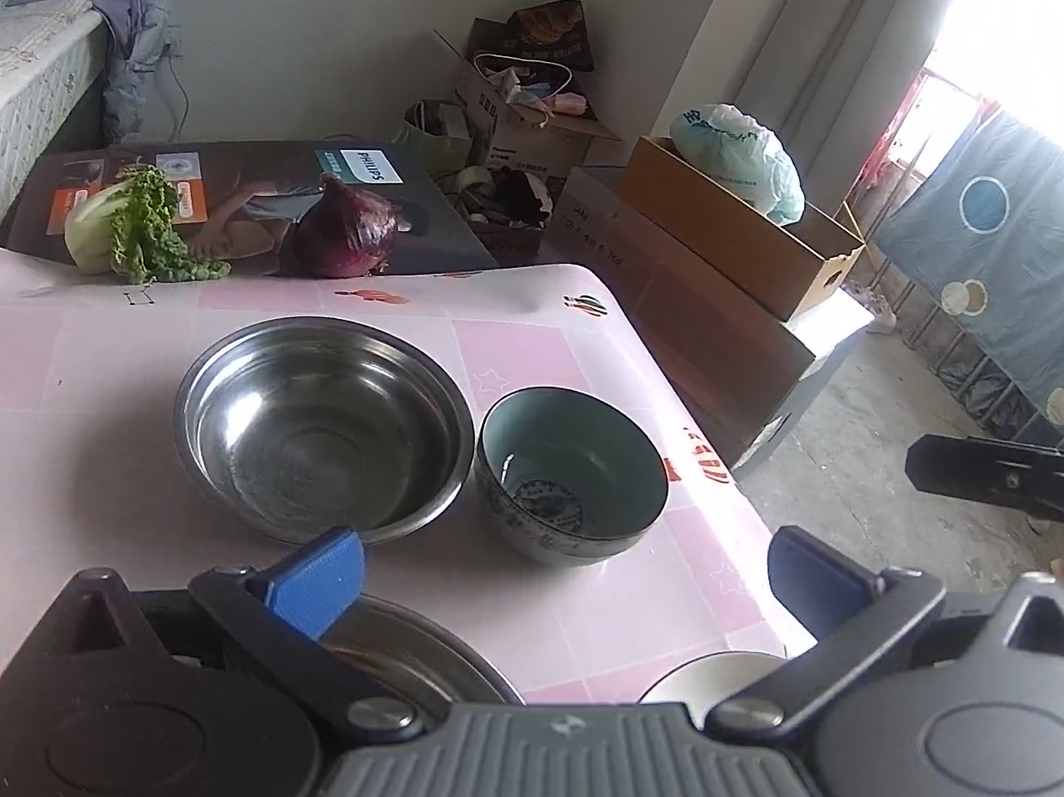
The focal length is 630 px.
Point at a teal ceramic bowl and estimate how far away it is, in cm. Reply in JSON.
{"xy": [570, 478], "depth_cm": 40.0}
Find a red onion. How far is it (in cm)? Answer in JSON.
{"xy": [343, 236], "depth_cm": 52.5}
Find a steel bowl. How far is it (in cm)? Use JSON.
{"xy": [315, 424], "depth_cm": 35.9}
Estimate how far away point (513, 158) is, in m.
1.571
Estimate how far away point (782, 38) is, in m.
1.302
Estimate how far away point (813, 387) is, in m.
1.061
